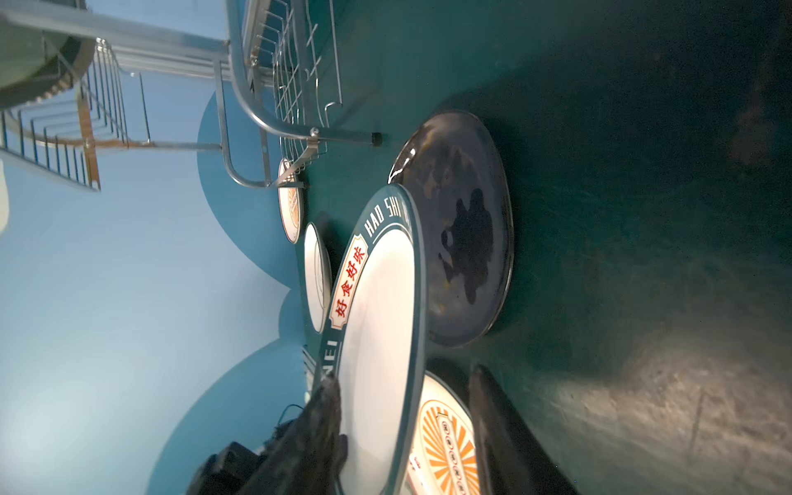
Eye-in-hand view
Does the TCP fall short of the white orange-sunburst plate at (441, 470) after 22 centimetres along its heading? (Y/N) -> N
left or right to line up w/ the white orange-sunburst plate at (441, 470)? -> right
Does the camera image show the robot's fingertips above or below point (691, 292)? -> below
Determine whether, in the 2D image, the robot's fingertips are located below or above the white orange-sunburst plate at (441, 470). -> above
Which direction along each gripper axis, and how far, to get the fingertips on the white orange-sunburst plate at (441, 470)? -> 4.9 centimetres to the right, 26.3 centimetres down and 9.2 centimetres forward
